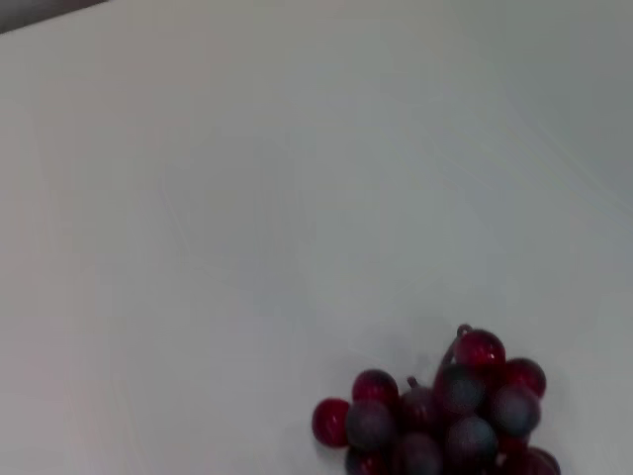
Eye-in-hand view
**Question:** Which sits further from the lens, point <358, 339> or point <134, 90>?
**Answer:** Point <134, 90>

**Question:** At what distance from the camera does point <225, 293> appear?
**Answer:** Roughly 30.0 cm

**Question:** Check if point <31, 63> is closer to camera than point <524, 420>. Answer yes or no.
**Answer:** No

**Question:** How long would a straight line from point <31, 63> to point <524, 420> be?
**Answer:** Roughly 35.2 cm

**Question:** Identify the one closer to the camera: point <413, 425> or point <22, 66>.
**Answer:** Point <413, 425>

